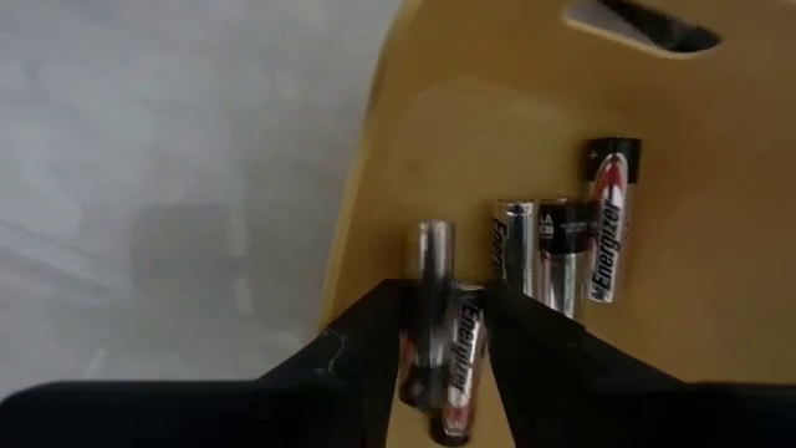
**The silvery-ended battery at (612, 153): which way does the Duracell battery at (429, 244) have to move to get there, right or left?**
Right

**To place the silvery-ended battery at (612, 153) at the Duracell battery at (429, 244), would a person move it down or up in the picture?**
Down

